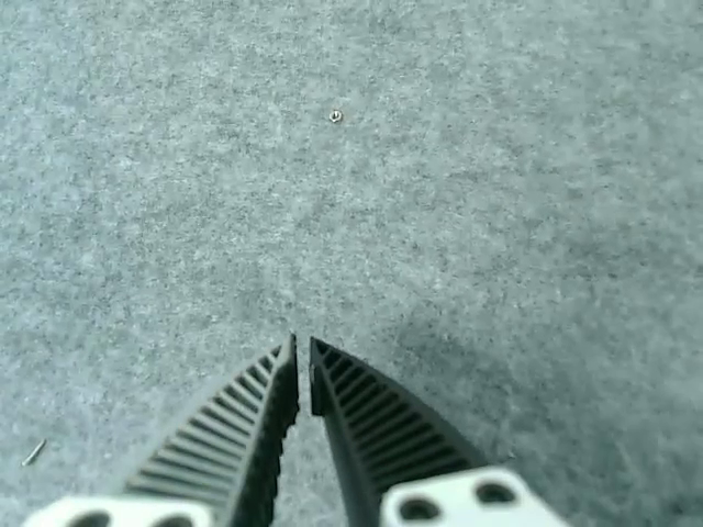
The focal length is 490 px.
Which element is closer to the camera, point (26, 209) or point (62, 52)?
point (26, 209)

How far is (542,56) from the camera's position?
0.22 m

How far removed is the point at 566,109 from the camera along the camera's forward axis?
0.21m

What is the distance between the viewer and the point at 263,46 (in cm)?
22.9

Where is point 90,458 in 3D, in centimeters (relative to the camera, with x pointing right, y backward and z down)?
(-9.0, -17.4, 6.8)

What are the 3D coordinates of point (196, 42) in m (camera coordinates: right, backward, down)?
(-0.072, -0.232, -0.104)

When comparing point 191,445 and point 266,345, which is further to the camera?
point 266,345

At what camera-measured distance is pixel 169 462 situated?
8.4 centimetres

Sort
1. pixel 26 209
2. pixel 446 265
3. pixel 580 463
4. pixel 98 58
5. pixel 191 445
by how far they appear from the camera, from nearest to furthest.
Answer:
pixel 191 445 < pixel 580 463 < pixel 446 265 < pixel 26 209 < pixel 98 58

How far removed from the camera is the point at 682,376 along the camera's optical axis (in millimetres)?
169

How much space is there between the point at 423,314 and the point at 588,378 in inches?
2.35

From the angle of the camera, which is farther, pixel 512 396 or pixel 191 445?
pixel 512 396

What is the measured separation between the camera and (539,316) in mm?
180

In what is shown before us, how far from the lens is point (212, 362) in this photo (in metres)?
0.18

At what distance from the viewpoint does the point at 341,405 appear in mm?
101

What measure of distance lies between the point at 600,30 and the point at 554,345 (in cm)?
14.4

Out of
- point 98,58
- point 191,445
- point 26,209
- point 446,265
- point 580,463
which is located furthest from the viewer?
point 98,58

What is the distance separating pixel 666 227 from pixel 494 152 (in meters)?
0.07

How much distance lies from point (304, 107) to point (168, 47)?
0.244 ft

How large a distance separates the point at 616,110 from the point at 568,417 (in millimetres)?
127

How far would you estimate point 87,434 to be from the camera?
0.18 m

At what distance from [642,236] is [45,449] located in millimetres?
231

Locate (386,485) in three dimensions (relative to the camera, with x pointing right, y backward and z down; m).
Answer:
(0.006, -0.080, 0.036)
